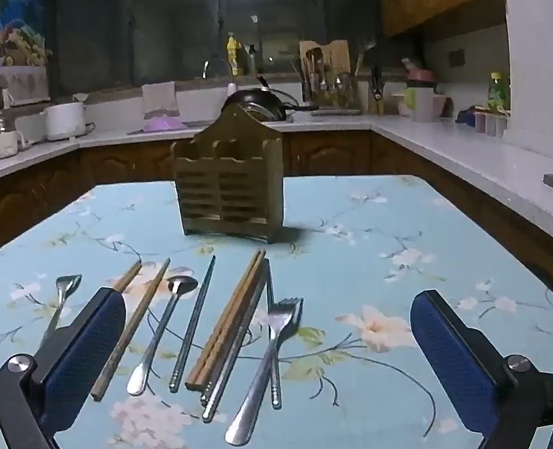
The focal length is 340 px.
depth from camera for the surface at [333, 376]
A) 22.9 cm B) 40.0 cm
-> A
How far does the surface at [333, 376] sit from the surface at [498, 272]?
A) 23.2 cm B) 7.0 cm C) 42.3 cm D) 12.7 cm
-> A
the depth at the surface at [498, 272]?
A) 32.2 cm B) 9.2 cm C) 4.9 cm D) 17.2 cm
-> A
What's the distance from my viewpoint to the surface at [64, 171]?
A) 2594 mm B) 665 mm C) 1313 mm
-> C
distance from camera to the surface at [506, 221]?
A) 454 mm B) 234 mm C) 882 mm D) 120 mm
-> A
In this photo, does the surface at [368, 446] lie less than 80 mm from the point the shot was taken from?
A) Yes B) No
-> B
